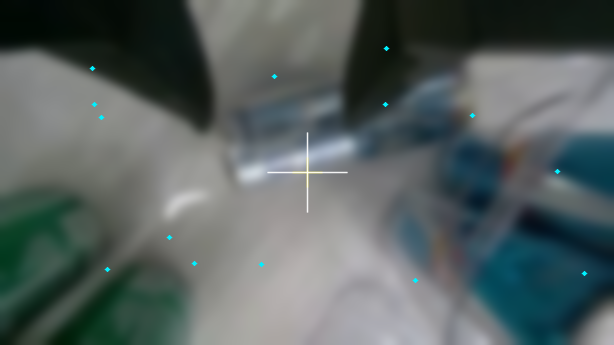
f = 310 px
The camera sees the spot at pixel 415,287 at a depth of 23.2 cm.
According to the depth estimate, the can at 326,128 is 15.8 cm from the camera.
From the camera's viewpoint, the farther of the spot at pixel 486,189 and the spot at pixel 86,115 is the spot at pixel 86,115.
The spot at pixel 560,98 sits 22.5 cm from the camera.
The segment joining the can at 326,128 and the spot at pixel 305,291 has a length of 12.6 cm.
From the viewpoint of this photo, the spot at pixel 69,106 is 18.5 cm away.
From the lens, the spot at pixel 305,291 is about 22.2 cm away.
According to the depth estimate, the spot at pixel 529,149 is 14.5 cm from the camera.
